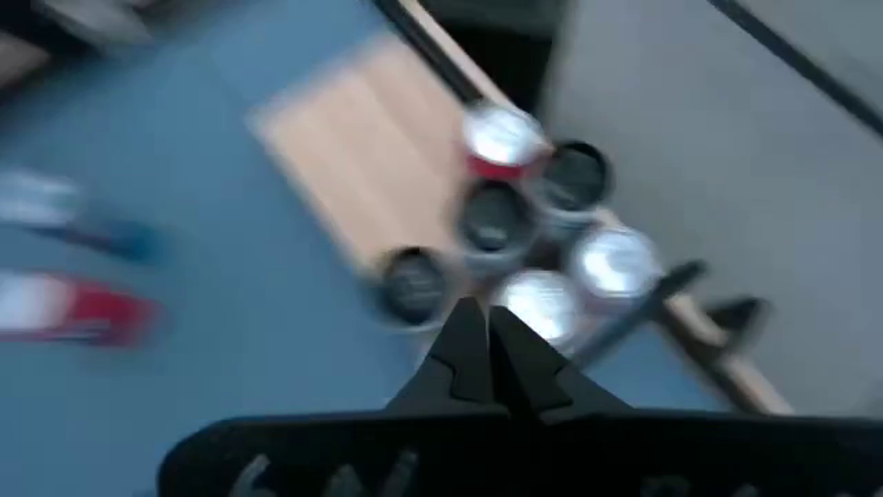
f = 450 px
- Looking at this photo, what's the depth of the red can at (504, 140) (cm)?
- About 32.8 centimetres.
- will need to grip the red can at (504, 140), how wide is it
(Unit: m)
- Approximately 0.061 metres.
